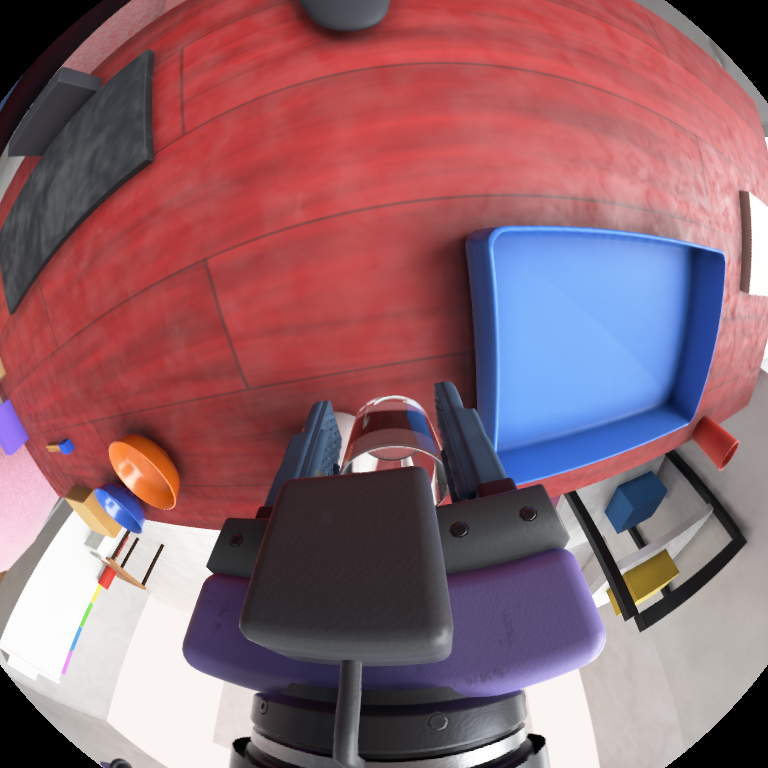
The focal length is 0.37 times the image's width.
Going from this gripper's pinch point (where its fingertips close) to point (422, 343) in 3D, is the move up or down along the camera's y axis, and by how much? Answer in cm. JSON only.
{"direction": "up", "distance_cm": 5.3}

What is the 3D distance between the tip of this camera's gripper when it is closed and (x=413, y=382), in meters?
0.121

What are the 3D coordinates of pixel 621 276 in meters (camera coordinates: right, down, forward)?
(0.248, -0.112, 0.212)

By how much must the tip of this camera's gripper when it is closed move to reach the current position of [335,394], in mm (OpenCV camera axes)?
(-49, -6, 122)

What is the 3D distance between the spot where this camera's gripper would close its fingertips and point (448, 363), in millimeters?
128

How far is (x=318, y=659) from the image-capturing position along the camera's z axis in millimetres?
31

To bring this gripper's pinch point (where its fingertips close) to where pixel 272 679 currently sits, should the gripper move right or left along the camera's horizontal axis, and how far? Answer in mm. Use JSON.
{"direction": "left", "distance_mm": 23}

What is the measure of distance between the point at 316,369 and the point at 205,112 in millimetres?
290

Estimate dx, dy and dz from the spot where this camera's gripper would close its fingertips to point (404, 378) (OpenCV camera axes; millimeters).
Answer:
(19, -21, 114)

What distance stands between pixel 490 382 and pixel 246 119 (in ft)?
1.040

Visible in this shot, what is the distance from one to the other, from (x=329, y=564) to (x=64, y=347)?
543 millimetres

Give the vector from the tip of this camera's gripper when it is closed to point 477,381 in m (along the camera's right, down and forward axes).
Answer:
(0.088, -0.018, 0.105)

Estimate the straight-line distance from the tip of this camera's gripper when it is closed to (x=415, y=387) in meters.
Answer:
0.123

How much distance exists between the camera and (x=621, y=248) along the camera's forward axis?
198 millimetres

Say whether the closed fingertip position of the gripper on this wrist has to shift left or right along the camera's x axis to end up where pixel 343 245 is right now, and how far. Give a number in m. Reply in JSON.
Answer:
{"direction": "left", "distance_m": 0.034}

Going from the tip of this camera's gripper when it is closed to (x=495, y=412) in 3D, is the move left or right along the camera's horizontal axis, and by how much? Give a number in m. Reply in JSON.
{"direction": "right", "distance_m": 0.089}

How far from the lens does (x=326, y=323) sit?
0.247m

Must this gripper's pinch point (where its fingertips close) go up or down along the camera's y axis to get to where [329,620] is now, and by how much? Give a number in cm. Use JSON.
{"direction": "down", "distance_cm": 1.6}

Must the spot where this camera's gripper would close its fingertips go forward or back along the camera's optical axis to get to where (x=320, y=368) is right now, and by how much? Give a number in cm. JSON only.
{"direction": "forward", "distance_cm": 10.9}

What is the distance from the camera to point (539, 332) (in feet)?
0.802
